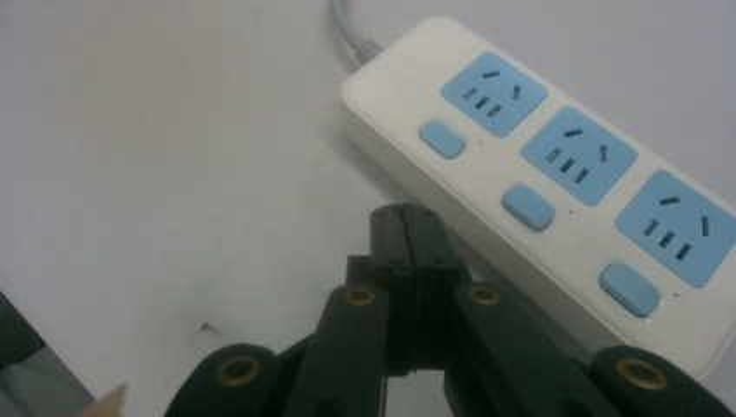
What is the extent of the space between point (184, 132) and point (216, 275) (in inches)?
3.02

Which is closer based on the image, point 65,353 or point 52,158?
point 65,353

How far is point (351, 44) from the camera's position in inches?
7.50

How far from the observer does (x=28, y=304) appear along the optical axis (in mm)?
158

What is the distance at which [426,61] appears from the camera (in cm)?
16.7

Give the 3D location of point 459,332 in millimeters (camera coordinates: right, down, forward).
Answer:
(17, 23, 70)

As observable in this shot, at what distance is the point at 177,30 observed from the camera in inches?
8.42

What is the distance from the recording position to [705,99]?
19.3cm

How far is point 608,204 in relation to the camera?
13.8 centimetres

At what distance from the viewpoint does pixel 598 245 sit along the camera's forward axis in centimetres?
13.2

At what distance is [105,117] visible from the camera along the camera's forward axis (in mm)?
193

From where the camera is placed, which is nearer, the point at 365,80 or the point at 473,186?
the point at 473,186

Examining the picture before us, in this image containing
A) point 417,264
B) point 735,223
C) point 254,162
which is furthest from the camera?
point 254,162

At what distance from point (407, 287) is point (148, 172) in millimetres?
155

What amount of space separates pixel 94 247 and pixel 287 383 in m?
0.153

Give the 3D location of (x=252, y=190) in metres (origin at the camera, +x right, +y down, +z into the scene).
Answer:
(-0.054, -0.008, 0.177)

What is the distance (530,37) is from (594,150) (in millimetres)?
95

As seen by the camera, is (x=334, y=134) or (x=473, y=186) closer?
(x=473, y=186)

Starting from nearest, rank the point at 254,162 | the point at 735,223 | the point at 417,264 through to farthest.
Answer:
1. the point at 417,264
2. the point at 735,223
3. the point at 254,162

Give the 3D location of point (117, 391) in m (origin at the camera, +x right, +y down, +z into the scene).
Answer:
(-0.097, 0.071, 0.145)

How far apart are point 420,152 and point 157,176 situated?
0.126m

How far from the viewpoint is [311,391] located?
0.051m

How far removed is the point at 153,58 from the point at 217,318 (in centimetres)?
14.9
